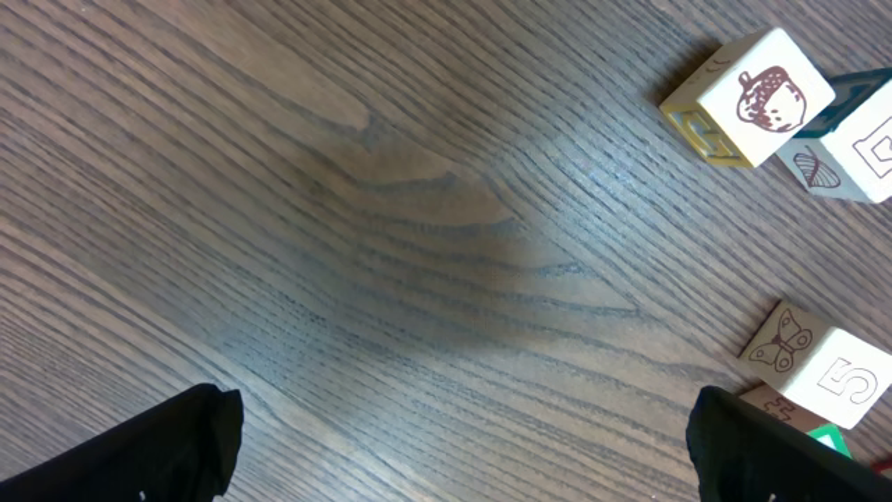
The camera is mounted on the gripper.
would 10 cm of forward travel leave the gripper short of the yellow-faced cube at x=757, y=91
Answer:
No
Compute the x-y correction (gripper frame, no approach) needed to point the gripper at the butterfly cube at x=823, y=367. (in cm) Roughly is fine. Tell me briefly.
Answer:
Shift 13 cm to the right and 3 cm down.
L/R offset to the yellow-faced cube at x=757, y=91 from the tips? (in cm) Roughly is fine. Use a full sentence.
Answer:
Taken left-right from the claw, the yellow-faced cube at x=757, y=91 is located 10 cm to the right.
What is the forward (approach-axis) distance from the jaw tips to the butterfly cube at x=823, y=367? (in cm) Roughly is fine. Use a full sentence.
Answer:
The approach depth from the fingertips to the butterfly cube at x=823, y=367 is about 5 cm.
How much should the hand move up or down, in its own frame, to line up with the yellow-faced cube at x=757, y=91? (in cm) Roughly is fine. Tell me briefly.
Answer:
Go 6 cm up.
